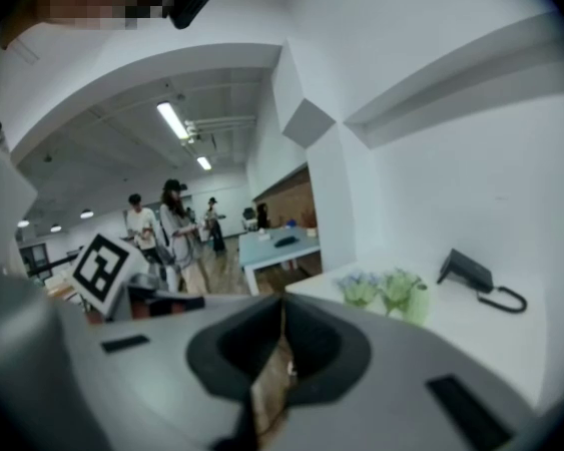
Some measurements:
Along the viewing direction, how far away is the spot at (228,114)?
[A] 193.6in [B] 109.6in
[B]

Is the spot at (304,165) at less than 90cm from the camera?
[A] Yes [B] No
[B]

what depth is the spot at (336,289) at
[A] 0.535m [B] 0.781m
[A]

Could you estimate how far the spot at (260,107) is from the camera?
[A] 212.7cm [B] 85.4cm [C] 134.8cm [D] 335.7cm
[A]

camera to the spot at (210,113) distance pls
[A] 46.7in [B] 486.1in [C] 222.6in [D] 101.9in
[D]

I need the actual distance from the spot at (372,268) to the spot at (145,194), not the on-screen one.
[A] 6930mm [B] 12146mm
[A]

